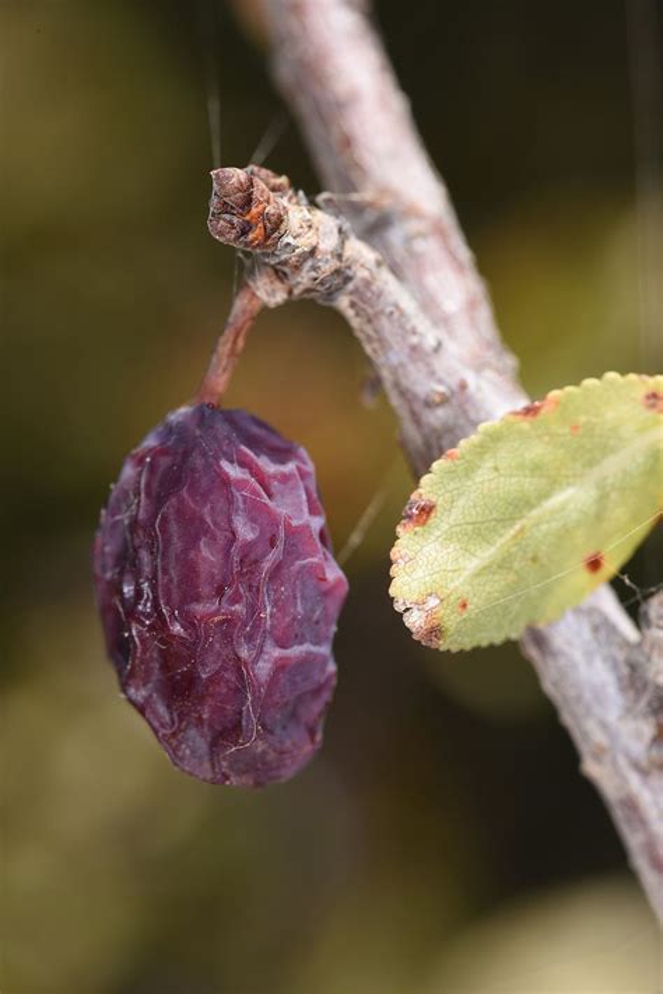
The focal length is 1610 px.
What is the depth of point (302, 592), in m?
0.100
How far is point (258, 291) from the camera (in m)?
0.098
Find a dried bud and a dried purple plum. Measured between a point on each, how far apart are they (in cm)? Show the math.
Dried bud: at (245, 209), depth ≈ 8.8 cm
Dried purple plum: at (220, 595), depth ≈ 9.7 cm
Offset across the image ≈ 2.2 cm
Depth offset = 9.7 − 8.8 = 0.9 cm
Straight-line distance = √(offset across the image² + depth offset²) = √(2.2² + 0.9²) = 2.4 cm
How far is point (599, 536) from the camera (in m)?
0.096
